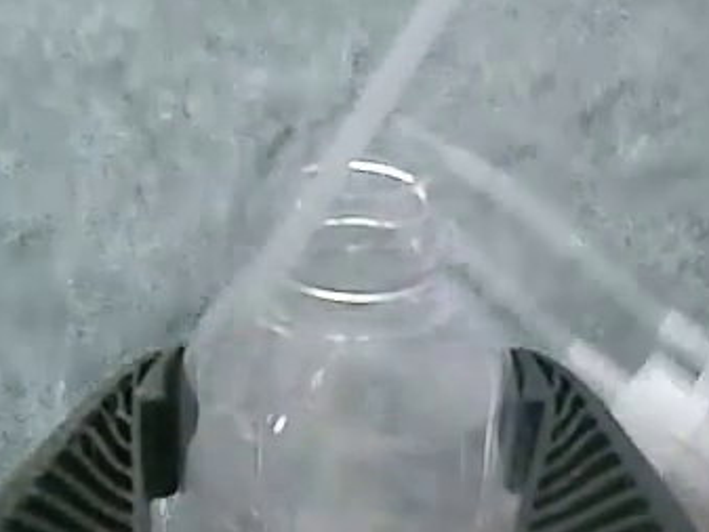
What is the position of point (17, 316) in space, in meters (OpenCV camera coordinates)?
(-0.080, 0.012, 0.231)

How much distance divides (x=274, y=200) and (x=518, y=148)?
71 millimetres

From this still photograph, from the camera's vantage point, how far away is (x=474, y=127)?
27.0 centimetres

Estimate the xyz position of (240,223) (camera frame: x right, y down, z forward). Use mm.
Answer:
(-29, -11, 246)

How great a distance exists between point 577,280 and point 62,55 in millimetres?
154

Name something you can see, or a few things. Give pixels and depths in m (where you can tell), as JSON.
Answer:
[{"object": "thin tube", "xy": [430, 26], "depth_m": 0.284}, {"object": "uncapped bottle", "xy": [327, 484]}]

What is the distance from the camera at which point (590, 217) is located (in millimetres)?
252

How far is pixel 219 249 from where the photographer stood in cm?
24.3

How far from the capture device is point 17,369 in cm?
22.5

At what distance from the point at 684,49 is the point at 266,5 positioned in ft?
0.42

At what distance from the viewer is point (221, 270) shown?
240 millimetres

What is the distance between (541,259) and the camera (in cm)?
24.9

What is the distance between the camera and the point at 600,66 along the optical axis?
27.9cm

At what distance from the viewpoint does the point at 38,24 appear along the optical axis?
0.27 meters
